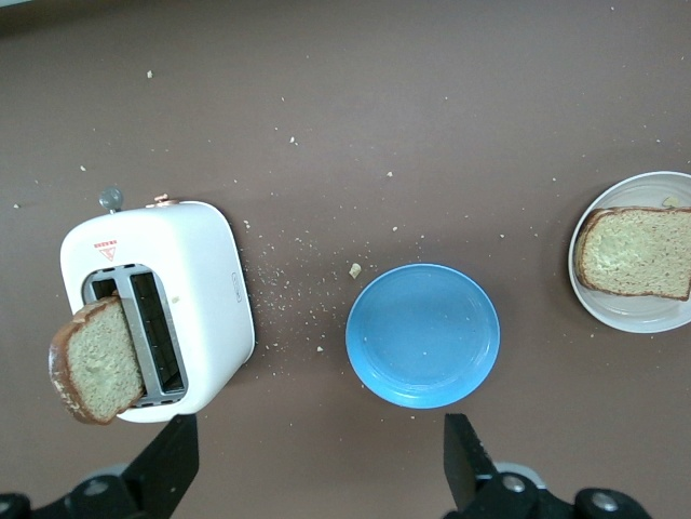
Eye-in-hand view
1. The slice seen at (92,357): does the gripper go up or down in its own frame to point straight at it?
down
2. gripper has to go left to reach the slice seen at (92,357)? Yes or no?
yes
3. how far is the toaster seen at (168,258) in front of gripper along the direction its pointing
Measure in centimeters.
24.5 centimeters
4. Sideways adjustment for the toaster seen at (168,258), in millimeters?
left: 165 millimeters
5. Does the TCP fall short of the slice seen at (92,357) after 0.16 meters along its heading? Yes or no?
yes
